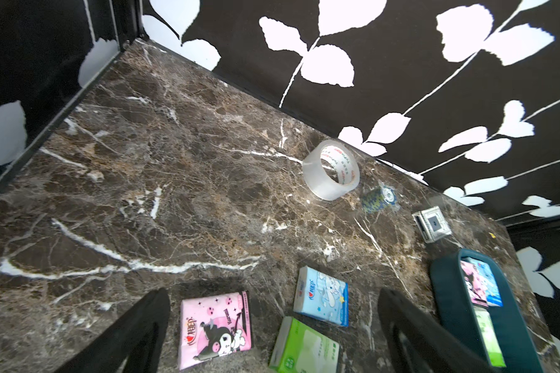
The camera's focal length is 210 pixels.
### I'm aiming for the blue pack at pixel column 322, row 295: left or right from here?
Right.

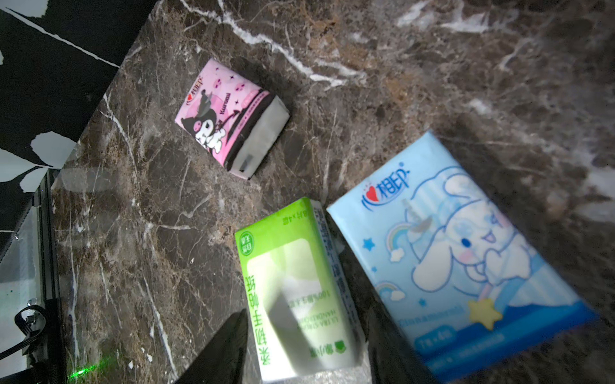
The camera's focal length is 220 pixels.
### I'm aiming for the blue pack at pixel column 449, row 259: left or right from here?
Right.

